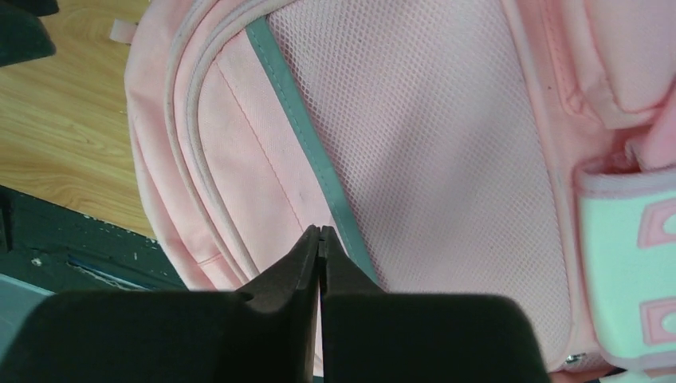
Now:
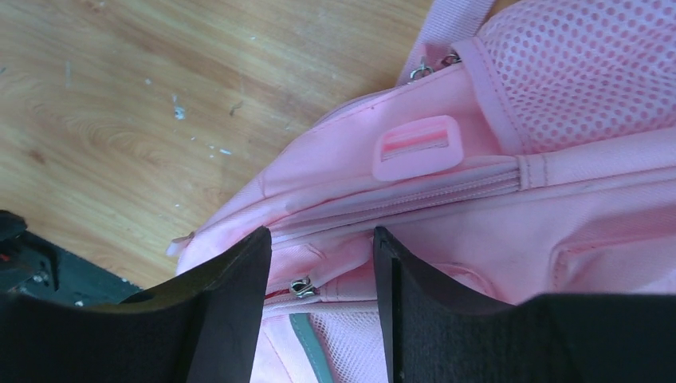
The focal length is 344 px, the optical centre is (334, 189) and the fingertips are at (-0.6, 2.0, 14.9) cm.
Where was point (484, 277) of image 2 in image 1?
out of view
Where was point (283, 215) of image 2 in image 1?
out of view
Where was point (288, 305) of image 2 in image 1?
[241, 11]
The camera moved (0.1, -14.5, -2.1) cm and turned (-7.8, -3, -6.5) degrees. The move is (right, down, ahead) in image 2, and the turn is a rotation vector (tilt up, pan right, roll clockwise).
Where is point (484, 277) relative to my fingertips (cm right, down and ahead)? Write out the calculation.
Same point in image 1: out of view, so can't triangulate
Depth ≈ 14.4 cm
Right of the camera = (x - centre x) * depth / focal length = (484 - 334) * 14.4 / 344 = 6.3 cm
Down from the camera = (y - centre y) * depth / focal length = (277 - 189) * 14.4 / 344 = 3.7 cm
From the fingertips = (right, down, depth) - fingertips = (6.3, 3.7, 14.4) - (-0.6, 2.0, 14.9) = (6.9, 1.7, -0.5) cm
If I closed now, would that point be between the fingertips? no
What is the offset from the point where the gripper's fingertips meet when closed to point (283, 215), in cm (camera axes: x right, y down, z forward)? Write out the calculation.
Same point in image 1: out of view, so can't triangulate
Depth ≈ 16.0 cm
Right of the camera = (x - centre x) * depth / focal length = (283 - 334) * 16.0 / 344 = -2.4 cm
Down from the camera = (y - centre y) * depth / focal length = (215 - 189) * 16.0 / 344 = 1.2 cm
From the fingertips = (right, down, depth) - fingertips = (-2.4, 1.2, 16.0) - (-0.6, 2.0, 14.9) = (-1.8, -0.8, 1.1) cm
If I closed now, would that point be between the fingertips? maybe
